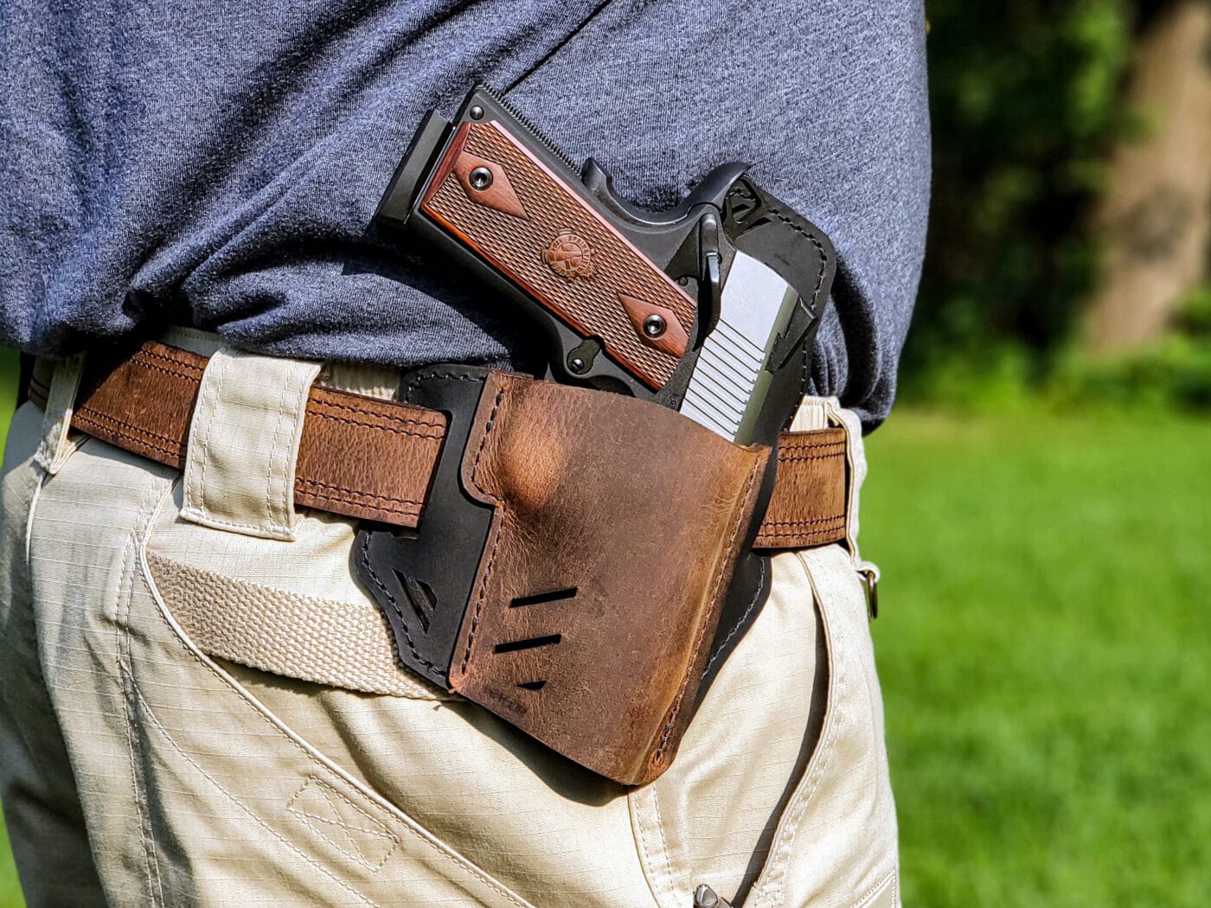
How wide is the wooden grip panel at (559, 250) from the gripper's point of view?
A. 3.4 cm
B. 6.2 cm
A.
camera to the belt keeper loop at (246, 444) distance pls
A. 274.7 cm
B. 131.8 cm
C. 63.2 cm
C.
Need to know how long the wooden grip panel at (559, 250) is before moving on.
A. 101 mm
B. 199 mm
A.
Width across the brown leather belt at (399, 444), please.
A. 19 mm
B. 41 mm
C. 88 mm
B.
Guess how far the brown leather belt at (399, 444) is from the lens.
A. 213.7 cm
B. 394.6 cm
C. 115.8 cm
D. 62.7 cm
D.
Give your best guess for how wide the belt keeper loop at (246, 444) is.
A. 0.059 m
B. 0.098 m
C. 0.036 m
C.
